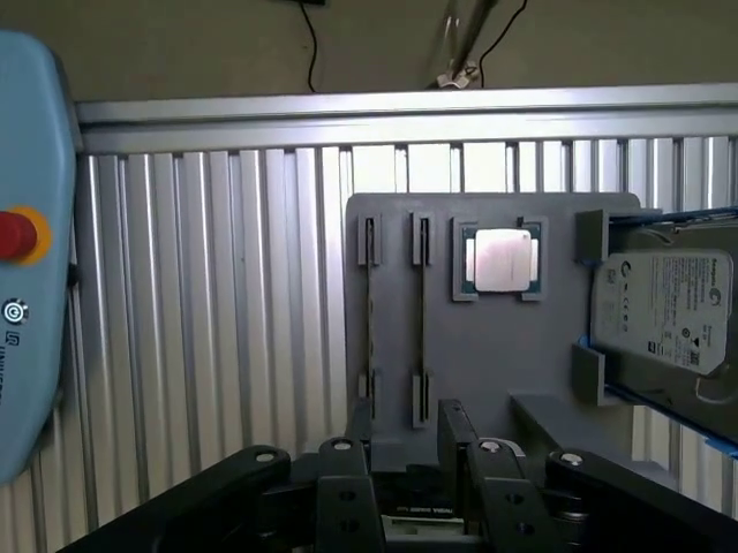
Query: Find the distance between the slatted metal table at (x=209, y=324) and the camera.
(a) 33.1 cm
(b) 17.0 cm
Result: a
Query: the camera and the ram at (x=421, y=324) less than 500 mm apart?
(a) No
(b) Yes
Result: b
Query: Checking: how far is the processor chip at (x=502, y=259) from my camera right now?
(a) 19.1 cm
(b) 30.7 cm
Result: b
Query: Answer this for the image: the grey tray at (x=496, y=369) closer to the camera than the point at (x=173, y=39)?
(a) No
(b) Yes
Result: b
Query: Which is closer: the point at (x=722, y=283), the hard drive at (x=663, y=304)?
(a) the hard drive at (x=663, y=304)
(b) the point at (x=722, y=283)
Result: b
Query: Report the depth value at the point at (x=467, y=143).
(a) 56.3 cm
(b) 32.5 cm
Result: b
